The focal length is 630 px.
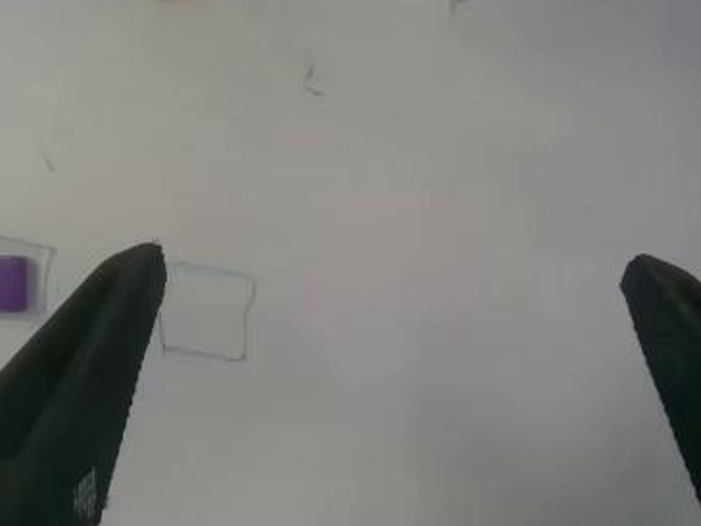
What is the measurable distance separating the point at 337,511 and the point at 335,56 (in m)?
0.254

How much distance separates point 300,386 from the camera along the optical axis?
34.5 centimetres

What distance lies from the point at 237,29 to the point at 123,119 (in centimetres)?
7.9

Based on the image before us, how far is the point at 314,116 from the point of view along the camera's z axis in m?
0.348

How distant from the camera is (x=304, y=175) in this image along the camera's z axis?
34.7 centimetres

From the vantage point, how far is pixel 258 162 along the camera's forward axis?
345mm

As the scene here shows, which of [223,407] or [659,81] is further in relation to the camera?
[659,81]

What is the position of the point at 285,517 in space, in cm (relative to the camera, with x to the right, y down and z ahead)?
(-3.7, 14.3, 34.3)

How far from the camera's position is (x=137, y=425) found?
0.337 metres

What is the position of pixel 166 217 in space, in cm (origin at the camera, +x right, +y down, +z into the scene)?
(-10.0, -2.4, 34.0)

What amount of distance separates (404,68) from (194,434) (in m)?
0.234

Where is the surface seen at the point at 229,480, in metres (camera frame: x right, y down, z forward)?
(-0.067, 0.122, 0.341)

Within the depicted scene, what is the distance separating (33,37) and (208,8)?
0.094 metres

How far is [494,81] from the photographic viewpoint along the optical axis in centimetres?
35.8

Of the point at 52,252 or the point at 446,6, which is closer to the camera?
the point at 52,252

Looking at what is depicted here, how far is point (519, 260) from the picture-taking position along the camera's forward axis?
35.7 cm

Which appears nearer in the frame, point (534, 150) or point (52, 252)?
point (52, 252)

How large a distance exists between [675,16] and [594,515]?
294mm

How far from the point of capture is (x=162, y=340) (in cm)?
33.9

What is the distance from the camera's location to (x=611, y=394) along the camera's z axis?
35.9 centimetres

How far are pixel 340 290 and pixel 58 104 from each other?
18.2 cm
